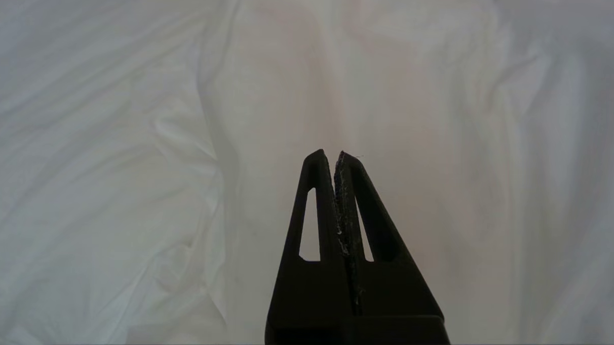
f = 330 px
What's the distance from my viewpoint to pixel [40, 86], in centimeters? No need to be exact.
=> Roughly 49cm
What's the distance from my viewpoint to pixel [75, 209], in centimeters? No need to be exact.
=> Roughly 36cm
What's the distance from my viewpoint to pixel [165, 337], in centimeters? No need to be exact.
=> Roughly 25cm
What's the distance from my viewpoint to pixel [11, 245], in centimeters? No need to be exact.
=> Roughly 37cm
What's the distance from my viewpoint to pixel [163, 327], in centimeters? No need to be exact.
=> Roughly 25cm
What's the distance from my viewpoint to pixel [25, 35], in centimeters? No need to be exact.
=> Roughly 56cm
